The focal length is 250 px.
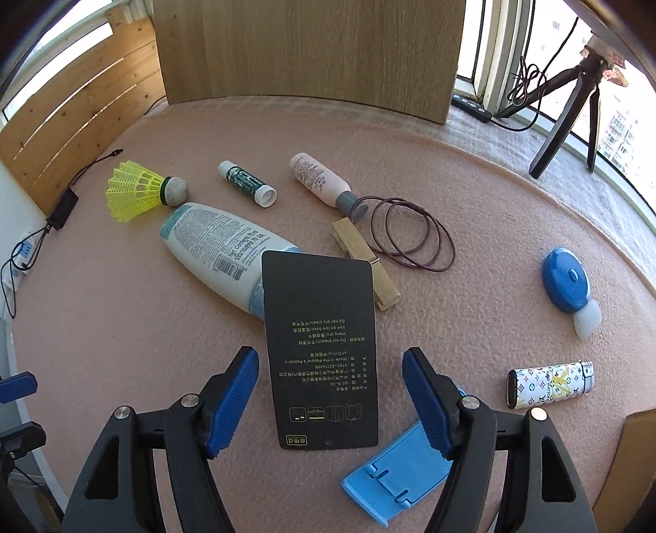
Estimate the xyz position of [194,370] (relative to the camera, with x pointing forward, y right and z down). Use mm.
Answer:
(130, -81, 51)

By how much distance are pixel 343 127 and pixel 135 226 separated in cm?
23.2

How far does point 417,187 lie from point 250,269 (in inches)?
5.42

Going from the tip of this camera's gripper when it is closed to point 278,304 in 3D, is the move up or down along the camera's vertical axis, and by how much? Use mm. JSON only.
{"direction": "up", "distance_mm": 28}

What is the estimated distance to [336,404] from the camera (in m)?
0.109

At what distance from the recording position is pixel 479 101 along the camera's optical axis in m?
0.246

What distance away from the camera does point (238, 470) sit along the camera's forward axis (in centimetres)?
10.4

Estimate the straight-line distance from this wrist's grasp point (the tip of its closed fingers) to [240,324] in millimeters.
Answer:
56

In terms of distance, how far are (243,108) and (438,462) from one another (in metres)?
0.419

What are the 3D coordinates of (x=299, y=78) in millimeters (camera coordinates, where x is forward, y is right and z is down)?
(248, -39, -270)

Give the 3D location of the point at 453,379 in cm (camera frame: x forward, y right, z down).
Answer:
(11.7, 6.6, 5.0)

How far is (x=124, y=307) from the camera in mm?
154

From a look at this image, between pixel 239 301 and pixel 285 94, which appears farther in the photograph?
pixel 285 94

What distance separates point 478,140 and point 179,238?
29.8cm

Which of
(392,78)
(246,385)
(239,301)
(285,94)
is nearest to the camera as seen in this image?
(246,385)

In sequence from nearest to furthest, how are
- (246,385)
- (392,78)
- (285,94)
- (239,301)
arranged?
(246,385) < (239,301) < (392,78) < (285,94)

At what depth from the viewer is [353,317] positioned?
4.41 inches

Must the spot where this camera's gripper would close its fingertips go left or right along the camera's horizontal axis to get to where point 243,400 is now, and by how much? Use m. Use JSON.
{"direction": "left", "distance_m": 0.037}

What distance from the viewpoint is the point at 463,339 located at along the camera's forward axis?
12.5 cm

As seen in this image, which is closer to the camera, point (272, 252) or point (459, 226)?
point (272, 252)

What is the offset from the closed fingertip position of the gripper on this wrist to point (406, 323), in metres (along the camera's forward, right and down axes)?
(0.004, 0.041, -0.016)

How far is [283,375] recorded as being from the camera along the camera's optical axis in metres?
0.109

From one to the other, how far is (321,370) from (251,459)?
66 millimetres

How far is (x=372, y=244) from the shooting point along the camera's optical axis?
0.515 feet

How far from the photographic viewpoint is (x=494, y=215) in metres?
0.160

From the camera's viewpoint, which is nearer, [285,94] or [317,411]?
[317,411]
